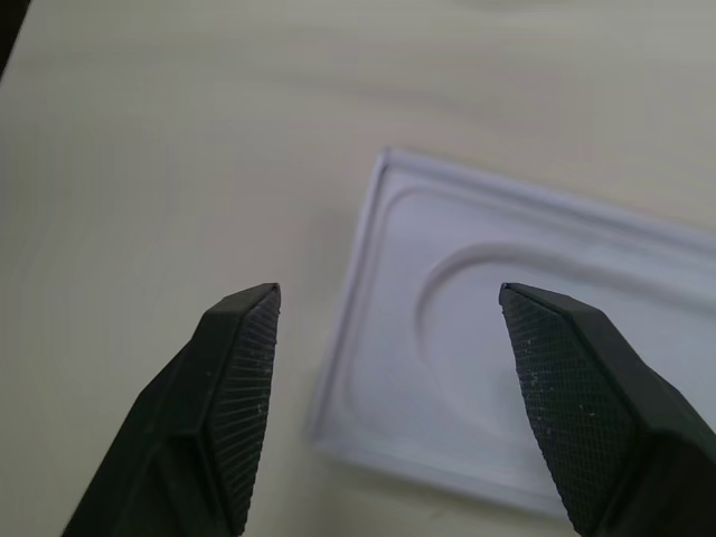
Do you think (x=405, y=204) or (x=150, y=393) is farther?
(x=405, y=204)

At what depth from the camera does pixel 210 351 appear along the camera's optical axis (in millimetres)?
68

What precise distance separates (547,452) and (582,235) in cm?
10.2

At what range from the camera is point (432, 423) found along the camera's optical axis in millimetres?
123

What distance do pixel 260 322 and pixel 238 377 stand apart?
1.7cm

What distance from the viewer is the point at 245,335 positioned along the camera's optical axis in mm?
76

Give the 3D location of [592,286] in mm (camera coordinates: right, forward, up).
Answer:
(82, 150, -6)

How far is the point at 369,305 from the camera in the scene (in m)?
0.140

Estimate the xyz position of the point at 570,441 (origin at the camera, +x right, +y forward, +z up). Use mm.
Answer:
(35, 71, -28)

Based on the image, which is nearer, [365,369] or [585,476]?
[585,476]

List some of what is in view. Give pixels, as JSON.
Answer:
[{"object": "flat white insert", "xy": [503, 337]}]

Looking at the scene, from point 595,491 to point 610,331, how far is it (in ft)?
0.081

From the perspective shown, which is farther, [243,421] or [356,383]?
[356,383]

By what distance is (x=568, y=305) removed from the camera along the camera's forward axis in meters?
0.080

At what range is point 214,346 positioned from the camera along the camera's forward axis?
69 millimetres

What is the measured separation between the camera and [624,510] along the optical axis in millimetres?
60

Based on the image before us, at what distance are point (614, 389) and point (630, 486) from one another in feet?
0.041

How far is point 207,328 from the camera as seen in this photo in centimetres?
7.2
